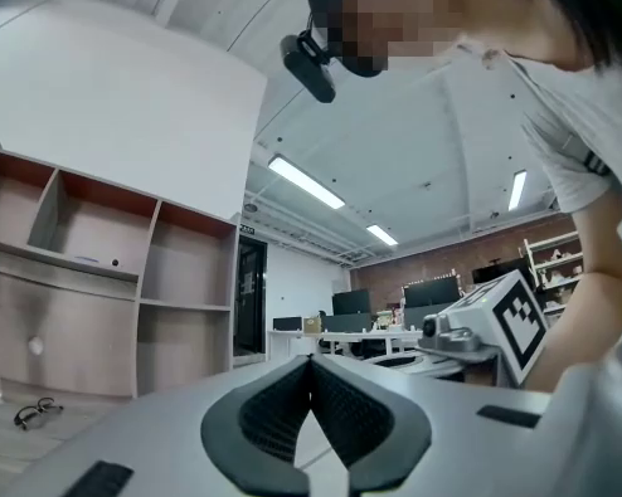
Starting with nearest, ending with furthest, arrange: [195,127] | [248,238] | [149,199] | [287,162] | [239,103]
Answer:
[149,199], [195,127], [239,103], [287,162], [248,238]

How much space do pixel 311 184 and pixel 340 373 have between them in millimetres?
2254

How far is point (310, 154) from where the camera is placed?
87.73 inches

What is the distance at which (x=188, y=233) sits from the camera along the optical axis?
60.5cm

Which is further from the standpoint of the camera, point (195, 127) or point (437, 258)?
point (437, 258)

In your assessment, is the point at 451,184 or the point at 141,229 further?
the point at 451,184

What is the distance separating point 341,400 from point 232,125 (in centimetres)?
122.6

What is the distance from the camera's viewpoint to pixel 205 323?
0.558m

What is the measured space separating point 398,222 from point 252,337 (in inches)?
147.09

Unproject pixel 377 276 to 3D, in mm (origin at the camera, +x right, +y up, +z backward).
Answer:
(1691, -690, -4657)

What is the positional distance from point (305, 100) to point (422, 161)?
68.13 inches

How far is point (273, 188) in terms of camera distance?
2767 mm

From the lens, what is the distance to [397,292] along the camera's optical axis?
425.0 cm

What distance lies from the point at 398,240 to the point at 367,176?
247.2 centimetres

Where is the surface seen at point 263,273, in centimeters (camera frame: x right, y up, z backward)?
(-93.7, -49.1, -366.6)

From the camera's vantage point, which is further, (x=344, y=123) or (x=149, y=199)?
(x=344, y=123)

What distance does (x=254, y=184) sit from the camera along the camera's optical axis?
106.69 inches

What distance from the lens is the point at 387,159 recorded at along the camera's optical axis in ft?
7.695

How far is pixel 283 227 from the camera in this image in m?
3.911

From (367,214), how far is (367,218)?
131 mm

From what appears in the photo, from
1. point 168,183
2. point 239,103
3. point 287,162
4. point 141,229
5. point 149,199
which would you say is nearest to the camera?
point 149,199

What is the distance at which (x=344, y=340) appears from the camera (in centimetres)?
239.4

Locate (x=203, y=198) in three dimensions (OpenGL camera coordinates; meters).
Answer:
(-0.432, 0.211, -0.706)
